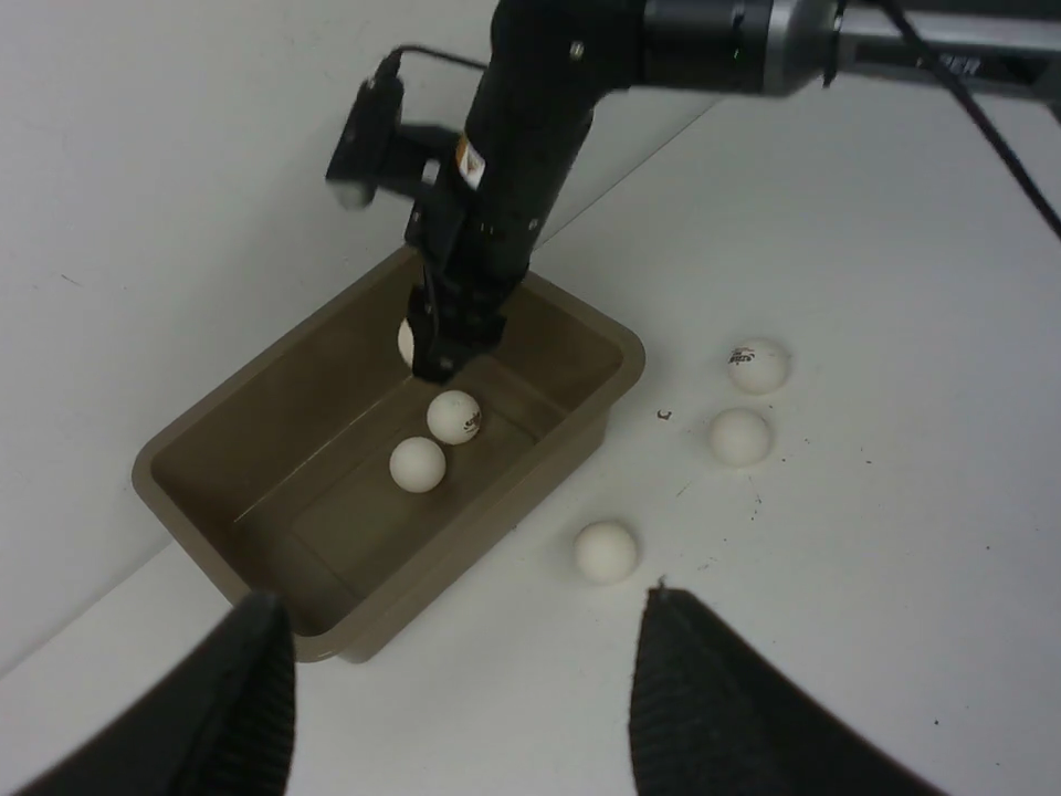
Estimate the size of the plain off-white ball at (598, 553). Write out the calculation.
Actual size ≈ 3.9 cm
Edge pixels: (575, 553), (638, 553)
Size in pixels = 638 - 575 = 63 px
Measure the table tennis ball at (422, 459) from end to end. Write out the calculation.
Actual size ≈ 3.9 cm
Edge pixels: (398, 484), (437, 445)
Size in pixels = √((437 - 398)² + (484 - 445)²) = 55 px
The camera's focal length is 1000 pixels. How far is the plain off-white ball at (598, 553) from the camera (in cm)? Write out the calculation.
Depth = focal length · actual size / size in pixels = 1000 · 3.9 / 63 = 61.9 cm
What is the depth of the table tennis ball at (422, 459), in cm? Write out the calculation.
Depth = focal length · actual size / size in pixels = 1000 · 3.9 / 55 = 70.9 cm
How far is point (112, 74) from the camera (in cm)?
54.6
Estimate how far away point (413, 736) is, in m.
0.608
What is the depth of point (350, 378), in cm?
75.6
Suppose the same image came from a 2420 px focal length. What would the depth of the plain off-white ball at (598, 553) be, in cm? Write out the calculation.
Depth = focal length · actual size / size in pixels = 2420 · 3.9 / 63 = 149.8 cm
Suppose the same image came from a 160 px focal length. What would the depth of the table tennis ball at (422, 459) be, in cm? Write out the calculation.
Depth = focal length · actual size / size in pixels = 160 · 3.9 / 55 = 11.3 cm
